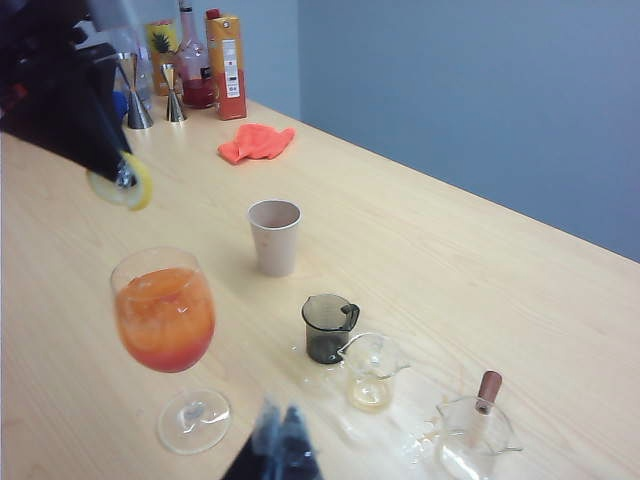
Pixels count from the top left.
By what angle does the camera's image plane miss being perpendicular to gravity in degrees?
54 deg.
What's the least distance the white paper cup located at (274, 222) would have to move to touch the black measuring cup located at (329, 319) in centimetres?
10.4cm.
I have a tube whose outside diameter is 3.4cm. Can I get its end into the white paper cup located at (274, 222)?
Yep.
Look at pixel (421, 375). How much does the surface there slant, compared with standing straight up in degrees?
90 deg.
